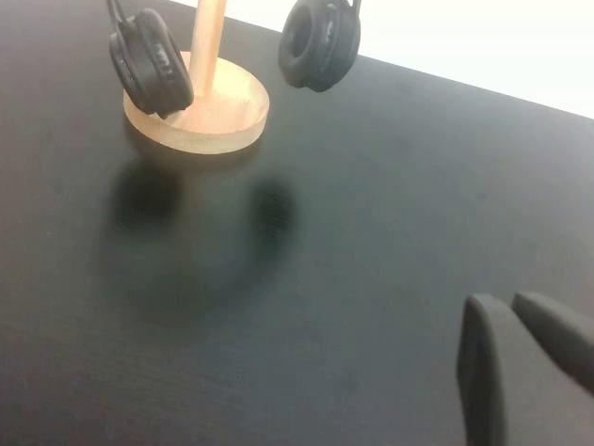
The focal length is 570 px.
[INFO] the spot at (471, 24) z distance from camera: 25.5 inches
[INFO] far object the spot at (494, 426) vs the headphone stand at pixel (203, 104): the headphone stand at pixel (203, 104)
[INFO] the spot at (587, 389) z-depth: 3.2 inches
